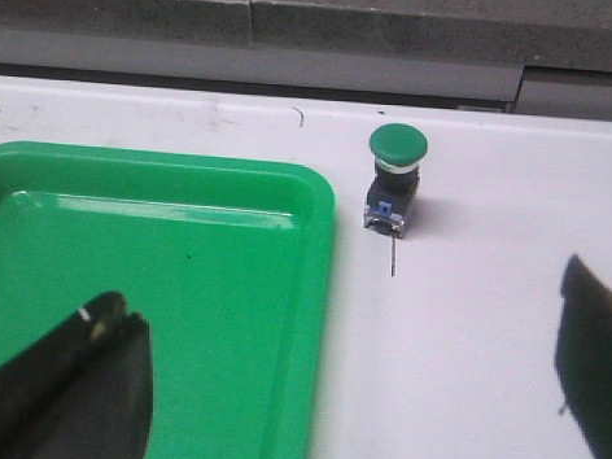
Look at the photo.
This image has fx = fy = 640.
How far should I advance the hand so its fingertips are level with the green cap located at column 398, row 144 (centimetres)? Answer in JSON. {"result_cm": 28.9}
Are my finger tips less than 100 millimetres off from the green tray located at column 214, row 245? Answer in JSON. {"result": false}
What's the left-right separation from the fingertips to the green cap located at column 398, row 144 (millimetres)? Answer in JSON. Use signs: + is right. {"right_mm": 35}
